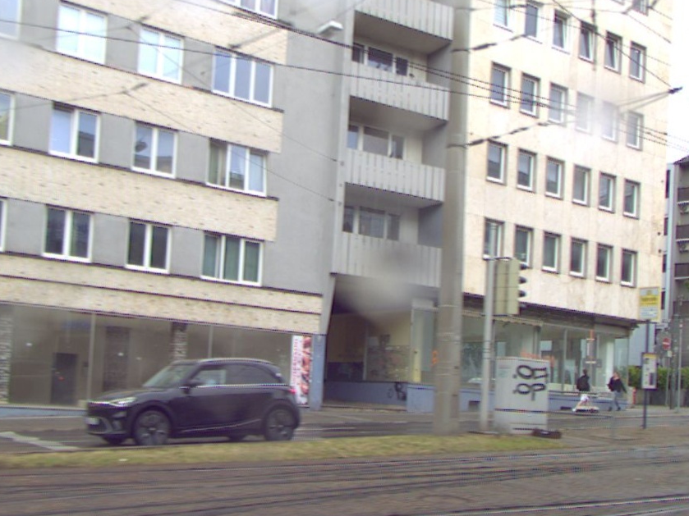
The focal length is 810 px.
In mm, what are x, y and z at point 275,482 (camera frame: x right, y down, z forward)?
(-762, 2375, 8701)

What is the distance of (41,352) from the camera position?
28.8 metres

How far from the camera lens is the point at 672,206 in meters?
64.1

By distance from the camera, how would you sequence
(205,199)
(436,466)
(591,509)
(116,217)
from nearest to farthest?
(591,509) → (436,466) → (116,217) → (205,199)

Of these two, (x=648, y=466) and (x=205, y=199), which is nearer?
(x=648, y=466)

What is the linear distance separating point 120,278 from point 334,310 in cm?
1245

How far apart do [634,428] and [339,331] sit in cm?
1740

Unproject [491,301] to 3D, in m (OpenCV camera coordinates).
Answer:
(2.96, 0.89, 17.09)

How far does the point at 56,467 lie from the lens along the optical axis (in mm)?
9291

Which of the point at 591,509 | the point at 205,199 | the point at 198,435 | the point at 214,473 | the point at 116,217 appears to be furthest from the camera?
the point at 205,199

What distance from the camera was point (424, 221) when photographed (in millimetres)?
29687

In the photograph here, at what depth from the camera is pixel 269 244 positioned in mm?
25735

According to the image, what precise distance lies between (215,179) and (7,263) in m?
6.84

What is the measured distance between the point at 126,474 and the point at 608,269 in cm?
2872

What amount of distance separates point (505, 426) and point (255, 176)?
13170 millimetres

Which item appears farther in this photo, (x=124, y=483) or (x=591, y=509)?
(x=124, y=483)

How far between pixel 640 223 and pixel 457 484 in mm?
29276

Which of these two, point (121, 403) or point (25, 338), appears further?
point (25, 338)

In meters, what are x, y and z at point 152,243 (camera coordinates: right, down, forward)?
(-5.67, -0.43, 23.42)

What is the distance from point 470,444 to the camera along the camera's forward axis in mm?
13323

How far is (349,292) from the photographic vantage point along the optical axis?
105ft

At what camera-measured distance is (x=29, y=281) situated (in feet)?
69.0

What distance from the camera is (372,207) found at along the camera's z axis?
1084 inches
